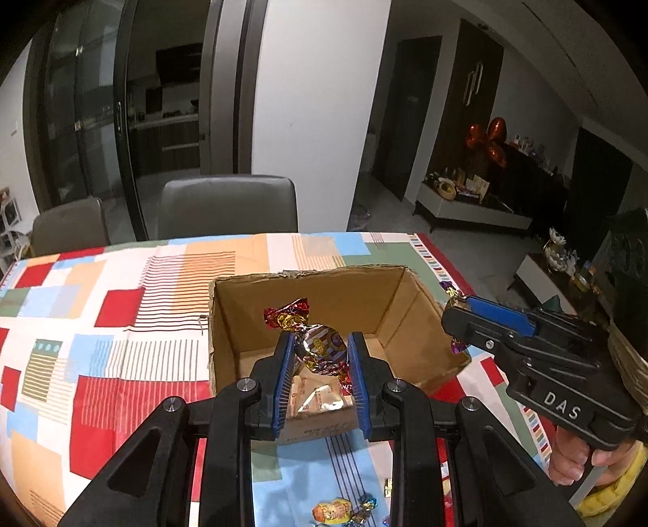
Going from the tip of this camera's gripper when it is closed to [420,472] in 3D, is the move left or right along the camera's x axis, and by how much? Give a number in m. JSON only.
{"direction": "right", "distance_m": 0.025}

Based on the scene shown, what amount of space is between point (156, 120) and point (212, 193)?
296.3cm

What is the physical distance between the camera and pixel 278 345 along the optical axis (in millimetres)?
104

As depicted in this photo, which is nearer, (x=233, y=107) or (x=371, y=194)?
(x=233, y=107)

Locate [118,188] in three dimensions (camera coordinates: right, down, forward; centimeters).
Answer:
(-122.9, -53.1, 107.4)

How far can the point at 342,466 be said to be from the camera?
0.237 metres

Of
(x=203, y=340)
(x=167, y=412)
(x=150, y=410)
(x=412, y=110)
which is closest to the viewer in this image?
(x=167, y=412)

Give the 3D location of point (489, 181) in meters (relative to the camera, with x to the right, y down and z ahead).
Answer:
(1.942, -1.081, 2.231)

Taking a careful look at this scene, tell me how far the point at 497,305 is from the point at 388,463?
242 mm

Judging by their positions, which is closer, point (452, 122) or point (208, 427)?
point (208, 427)

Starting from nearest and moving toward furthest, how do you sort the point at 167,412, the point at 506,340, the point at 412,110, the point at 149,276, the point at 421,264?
the point at 167,412
the point at 506,340
the point at 149,276
the point at 421,264
the point at 412,110

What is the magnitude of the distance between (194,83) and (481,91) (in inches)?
133.77

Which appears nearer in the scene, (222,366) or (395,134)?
(222,366)

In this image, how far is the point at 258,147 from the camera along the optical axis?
1.099 metres

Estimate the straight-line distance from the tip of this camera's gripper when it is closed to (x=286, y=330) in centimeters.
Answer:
2.1

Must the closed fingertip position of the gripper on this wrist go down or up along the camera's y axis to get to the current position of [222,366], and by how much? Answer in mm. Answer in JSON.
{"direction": "down", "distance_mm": 50}

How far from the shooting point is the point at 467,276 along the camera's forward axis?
181.7 cm

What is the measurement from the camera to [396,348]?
336mm

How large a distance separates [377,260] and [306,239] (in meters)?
0.171

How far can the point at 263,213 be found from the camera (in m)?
0.605

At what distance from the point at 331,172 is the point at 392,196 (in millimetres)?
1773

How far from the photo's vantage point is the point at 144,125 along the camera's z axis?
208.6 cm

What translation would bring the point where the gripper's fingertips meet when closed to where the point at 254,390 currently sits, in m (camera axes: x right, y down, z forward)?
(-0.022, 0.004, -0.056)

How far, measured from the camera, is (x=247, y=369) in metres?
0.313

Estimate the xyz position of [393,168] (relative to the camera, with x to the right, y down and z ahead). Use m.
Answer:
(0.919, -1.361, 2.854)

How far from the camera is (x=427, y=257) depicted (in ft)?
1.966

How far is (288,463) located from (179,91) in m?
3.836
